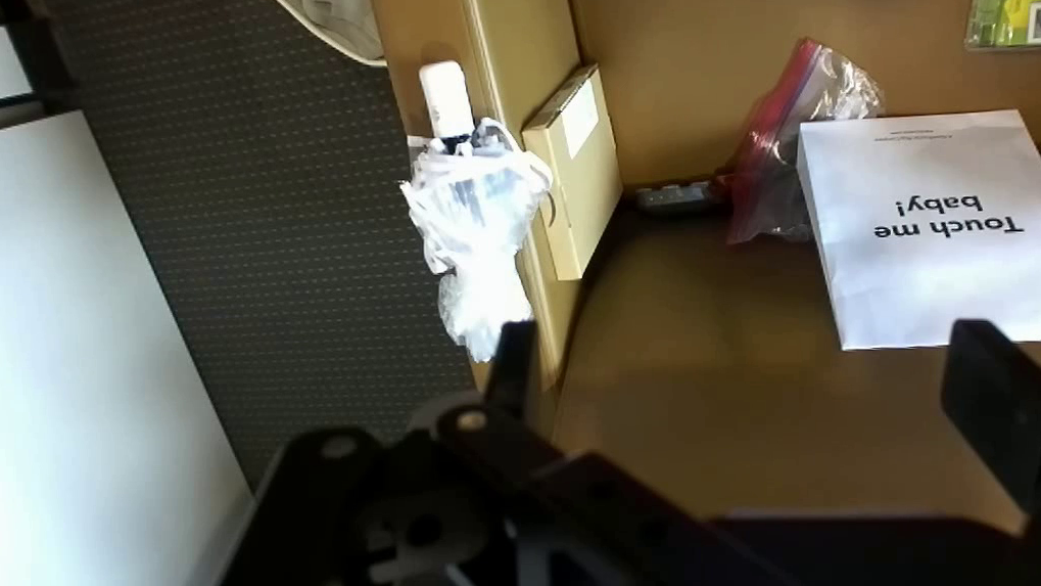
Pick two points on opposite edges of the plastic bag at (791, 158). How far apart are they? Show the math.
Actual size ≈ 22.6 cm
Endpoints: (744, 242), (847, 59)
Size in pixels = √((847 − 744)² + (242 − 59)²) = 210 px
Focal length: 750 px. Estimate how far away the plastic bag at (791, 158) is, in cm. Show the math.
Depth = focal length × actual size ÷ size in pixels = 750 × 22.6 ÷ 210 = 80.7 cm
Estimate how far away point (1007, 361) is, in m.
0.138
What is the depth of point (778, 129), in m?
0.848
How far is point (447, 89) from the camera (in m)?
0.635
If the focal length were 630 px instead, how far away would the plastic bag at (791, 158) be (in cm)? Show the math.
Depth = focal length × actual size ÷ size in pixels = 630 × 22.6 ÷ 210 = 67.8 cm
